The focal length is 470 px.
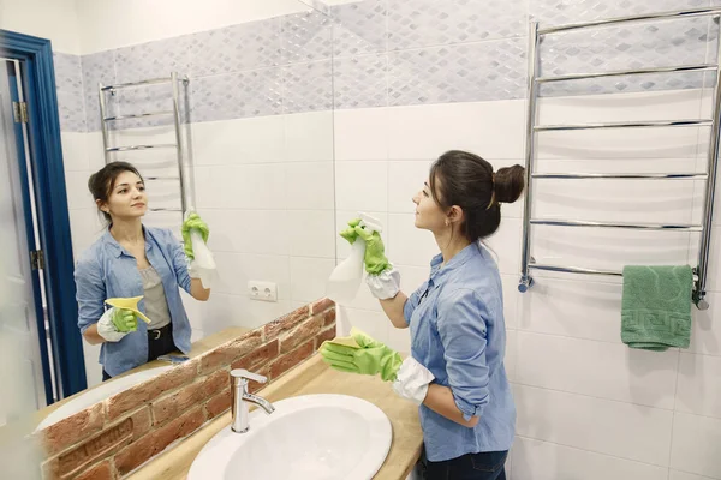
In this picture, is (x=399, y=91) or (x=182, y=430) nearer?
(x=182, y=430)

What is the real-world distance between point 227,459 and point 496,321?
0.73 m

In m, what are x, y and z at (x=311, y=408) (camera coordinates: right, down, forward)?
(-0.14, 0.50, 1.38)

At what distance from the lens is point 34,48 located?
2.59 feet

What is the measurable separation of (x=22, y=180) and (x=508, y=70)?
137cm

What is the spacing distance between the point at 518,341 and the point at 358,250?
655mm

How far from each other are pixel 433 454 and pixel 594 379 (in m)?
0.67

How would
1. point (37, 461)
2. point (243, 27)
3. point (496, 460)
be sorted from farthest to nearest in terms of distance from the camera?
point (243, 27) → point (496, 460) → point (37, 461)

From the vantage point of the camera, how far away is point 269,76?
1.59 m

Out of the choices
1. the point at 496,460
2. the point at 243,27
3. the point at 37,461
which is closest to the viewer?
the point at 37,461

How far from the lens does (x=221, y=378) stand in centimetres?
132

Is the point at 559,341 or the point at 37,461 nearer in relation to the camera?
the point at 37,461

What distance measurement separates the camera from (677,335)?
131cm

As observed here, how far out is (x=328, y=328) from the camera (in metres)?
1.89

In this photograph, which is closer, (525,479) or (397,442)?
(397,442)

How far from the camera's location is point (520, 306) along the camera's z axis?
1576mm

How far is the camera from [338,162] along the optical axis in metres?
1.82

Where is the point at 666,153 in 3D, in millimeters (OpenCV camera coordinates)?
(880, -251, 1345)

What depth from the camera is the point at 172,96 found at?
1163mm

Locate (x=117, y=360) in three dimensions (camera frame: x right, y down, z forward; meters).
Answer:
(-0.54, 0.27, 1.03)

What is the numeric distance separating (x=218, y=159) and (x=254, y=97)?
11.6 inches

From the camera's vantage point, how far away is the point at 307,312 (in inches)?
69.3

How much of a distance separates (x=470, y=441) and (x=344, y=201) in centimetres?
100
